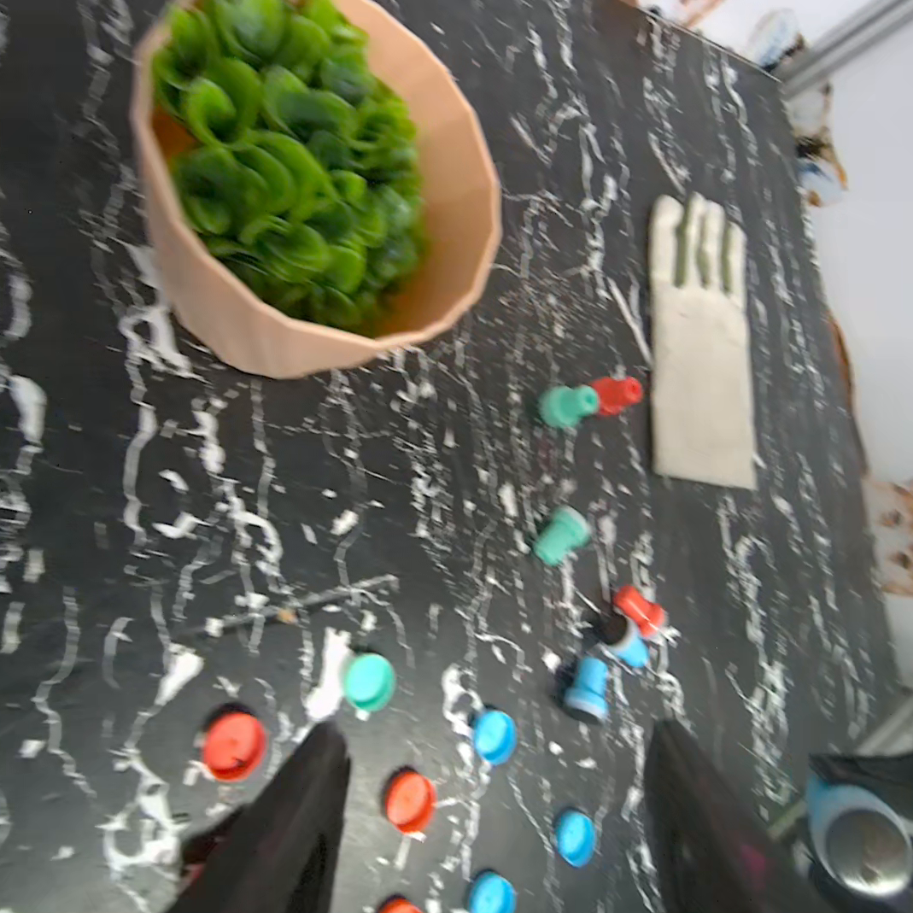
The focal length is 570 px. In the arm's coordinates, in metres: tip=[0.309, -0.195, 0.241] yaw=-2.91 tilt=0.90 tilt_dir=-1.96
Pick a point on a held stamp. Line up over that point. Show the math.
Held stamp: pixel (855, 835)
Spot straight below the gripper: (223, 631)
Offset right in the picture ≈ 0.140 m
Offset up in the picture ≈ -0.047 m
Picture right, in the arm's axes = (cos(yaw), sin(yaw)) = (cos(-2.91), sin(-2.91)) = (-0.973, -0.230)
Picture up, in the arm's axes = (-sin(yaw), cos(yaw)) = (0.230, -0.973)
Move = offset right × picture right + offset up × picture up = 0.140 × (-0.973, -0.230) + (-0.047) × (0.230, -0.973) = (-0.147, 0.014) m
New position = tip + move = (0.309, -0.195) + (-0.147, 0.014) = (0.162, -0.181) m
Distance to move = √((-0.147)² + 0.014²) = 0.148 m
Lined up already (within 0.02 m)? 0.148 ≥ 0.02, so no
